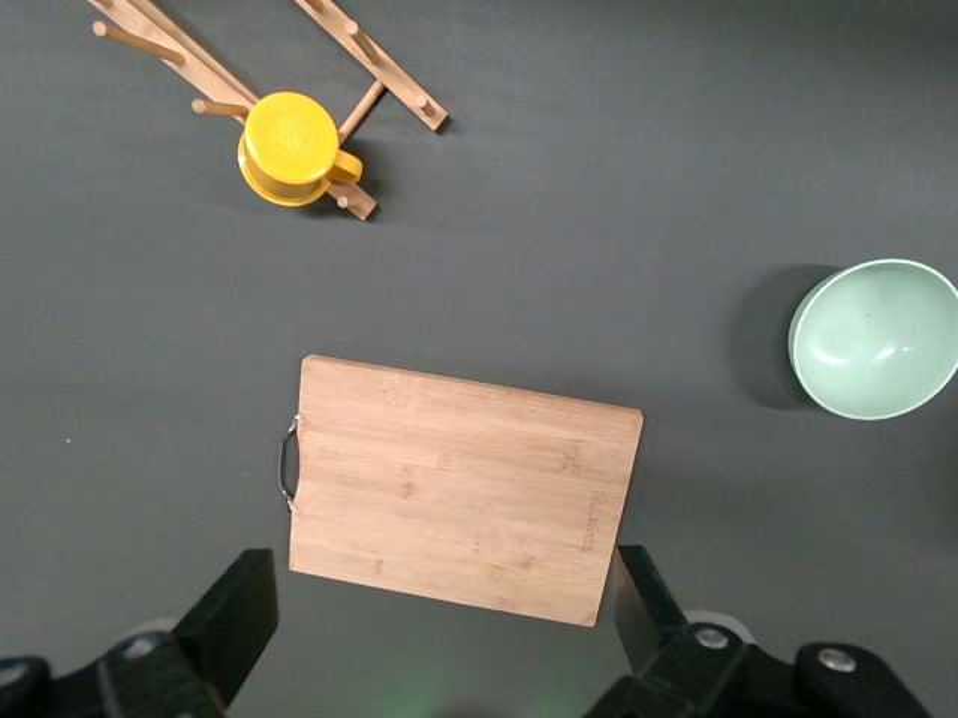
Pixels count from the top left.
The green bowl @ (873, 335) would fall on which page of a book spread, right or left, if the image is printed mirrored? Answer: left
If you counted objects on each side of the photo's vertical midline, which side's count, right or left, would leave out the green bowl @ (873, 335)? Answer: left
